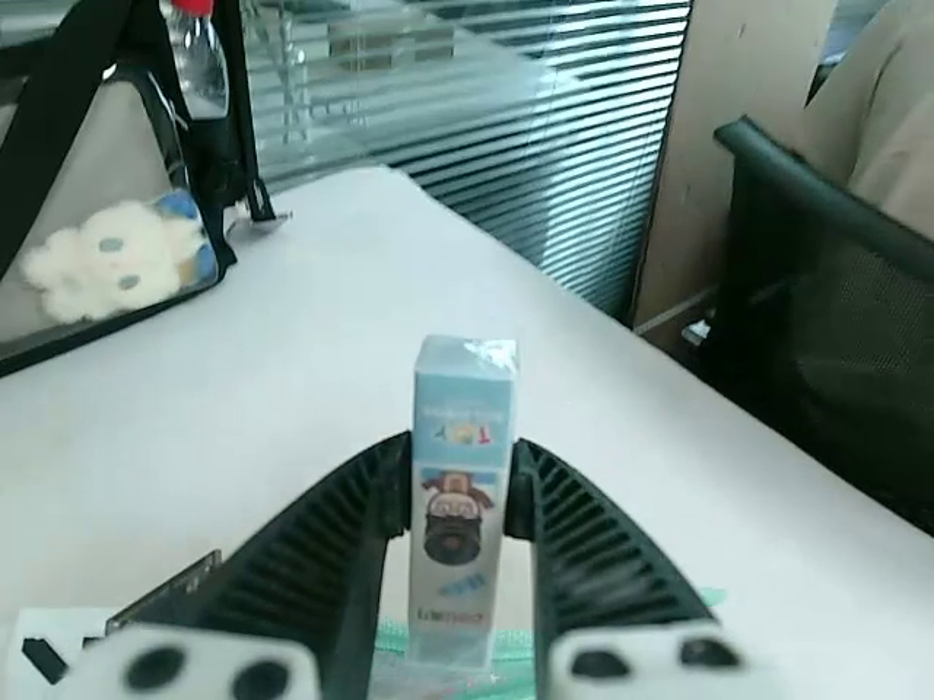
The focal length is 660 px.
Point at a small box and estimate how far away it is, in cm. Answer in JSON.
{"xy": [463, 394], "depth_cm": 11.8}
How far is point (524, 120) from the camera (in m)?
1.017
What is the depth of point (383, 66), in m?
0.840
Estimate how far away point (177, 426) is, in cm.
48.5
